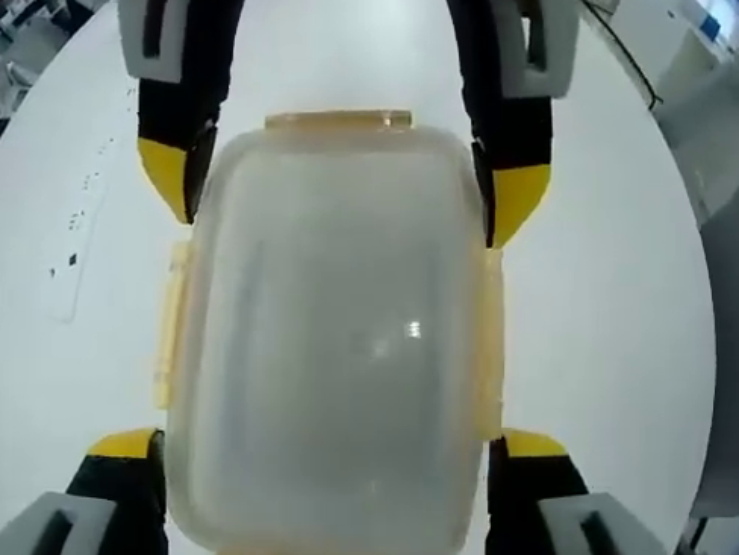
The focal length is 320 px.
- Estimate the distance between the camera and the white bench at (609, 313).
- 16.4 cm.
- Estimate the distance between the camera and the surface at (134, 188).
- 20.8 cm.
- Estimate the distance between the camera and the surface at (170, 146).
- 8.2 cm.
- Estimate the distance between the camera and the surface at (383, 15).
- 25.8 cm.
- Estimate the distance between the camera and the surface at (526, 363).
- 15.9 cm.
